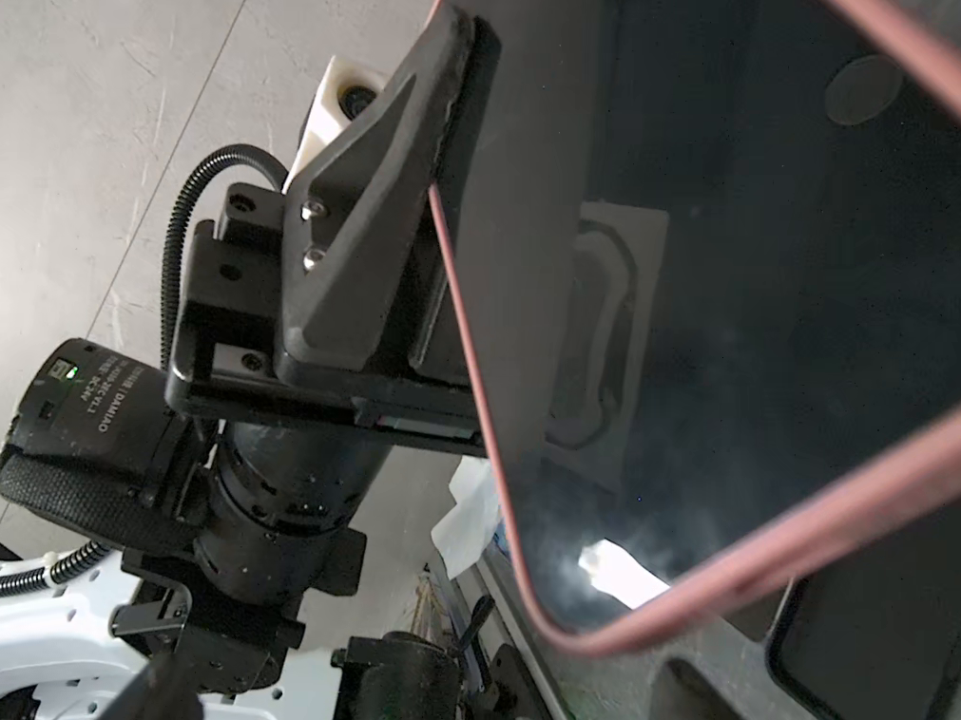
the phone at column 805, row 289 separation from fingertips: 0.073 m.
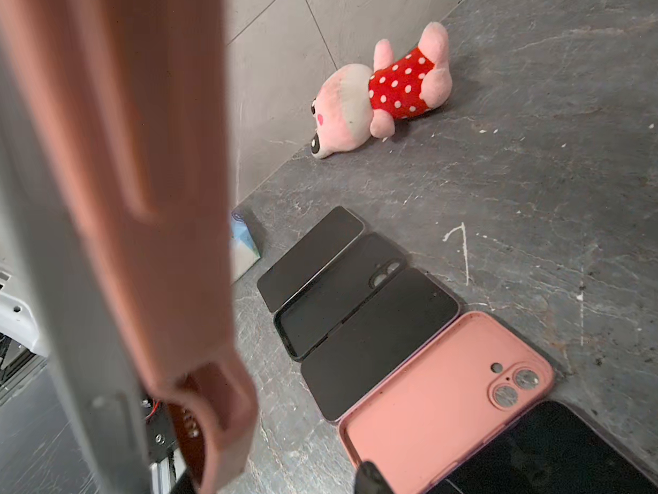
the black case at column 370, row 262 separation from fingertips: 0.310 m.
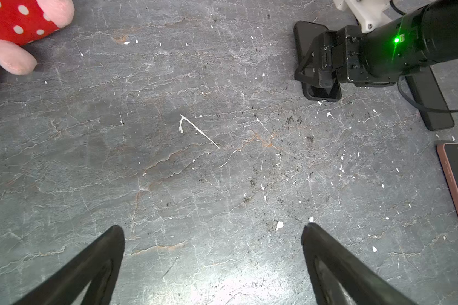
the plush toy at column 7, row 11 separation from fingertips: 0.289 m.
